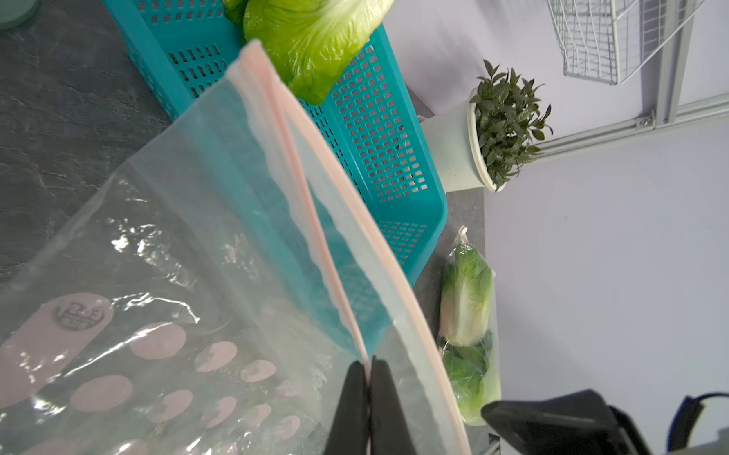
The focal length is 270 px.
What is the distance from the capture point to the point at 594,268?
66.7 cm

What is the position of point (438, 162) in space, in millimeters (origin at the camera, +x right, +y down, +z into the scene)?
(127, -105, 471)

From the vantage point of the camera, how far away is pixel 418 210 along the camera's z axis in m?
0.413

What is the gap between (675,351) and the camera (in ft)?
1.847

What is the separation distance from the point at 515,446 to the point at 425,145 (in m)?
0.306

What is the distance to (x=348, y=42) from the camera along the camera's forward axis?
0.874 feet

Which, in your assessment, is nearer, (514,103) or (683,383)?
(514,103)

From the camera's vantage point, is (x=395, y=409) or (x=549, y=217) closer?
(x=395, y=409)

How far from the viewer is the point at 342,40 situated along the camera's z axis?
264 millimetres

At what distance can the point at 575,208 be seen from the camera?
0.716 m

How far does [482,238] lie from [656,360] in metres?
0.408

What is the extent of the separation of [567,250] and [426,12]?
0.621 m

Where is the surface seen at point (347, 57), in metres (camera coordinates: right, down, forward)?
(-0.017, -0.163, 0.278)

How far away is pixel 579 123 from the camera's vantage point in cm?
68.6

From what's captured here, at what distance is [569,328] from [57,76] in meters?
0.922

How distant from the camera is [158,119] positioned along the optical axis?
0.241 m

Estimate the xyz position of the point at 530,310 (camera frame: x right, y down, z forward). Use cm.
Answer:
(43.2, 20.1, 72.8)

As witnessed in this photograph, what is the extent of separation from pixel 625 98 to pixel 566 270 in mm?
381

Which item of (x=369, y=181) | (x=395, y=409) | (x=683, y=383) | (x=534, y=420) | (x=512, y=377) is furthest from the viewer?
(x=512, y=377)

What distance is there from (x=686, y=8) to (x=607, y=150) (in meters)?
0.385

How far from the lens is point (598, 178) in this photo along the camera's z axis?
699 mm

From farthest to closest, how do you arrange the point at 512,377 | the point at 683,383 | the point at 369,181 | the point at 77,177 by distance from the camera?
the point at 512,377 > the point at 683,383 > the point at 369,181 > the point at 77,177

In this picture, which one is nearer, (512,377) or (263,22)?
(263,22)
